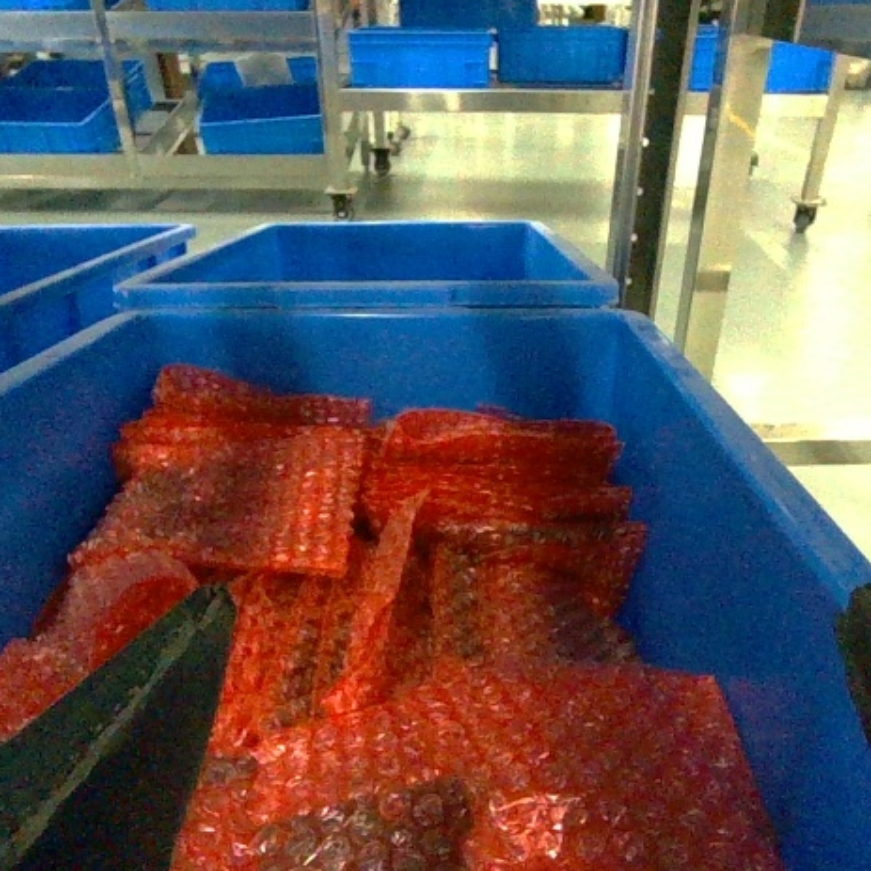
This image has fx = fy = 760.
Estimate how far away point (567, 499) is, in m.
0.423
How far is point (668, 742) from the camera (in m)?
0.247
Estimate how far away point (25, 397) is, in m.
0.370
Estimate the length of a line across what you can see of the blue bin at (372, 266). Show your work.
Real size ~ 35.8 cm
Edge pixels: (160, 266), (597, 266)
Apparent size = 597 - 160 = 437 px
